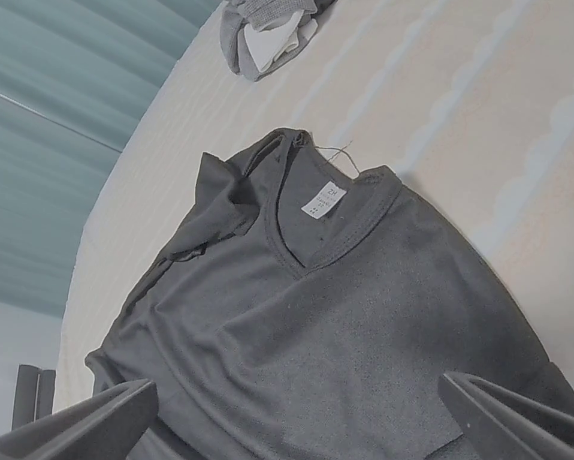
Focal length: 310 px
Input: Is the surface at (296, 248) nearer the camera than the surface at (95, 31), or is it the reverse?
Output: surface at (296, 248)
Input: What distance is the surface at (292, 283) from the camera at? [cm]
Output: 23.2
Input: Estimate how far the surface at (266, 369) lies from the surface at (138, 18) in the physical scene. [cm]
Output: 162.2
Input: hey which is further back, the surface at (138, 18) or the surface at (255, 367)
Output: surface at (138, 18)
Input: The surface at (564, 203) is it farther from camera than the surface at (266, 369)? Answer yes or no.
Output: no
Input: Checking: how far is the surface at (255, 367) from the surface at (95, 31)? [cm]
Output: 165.0
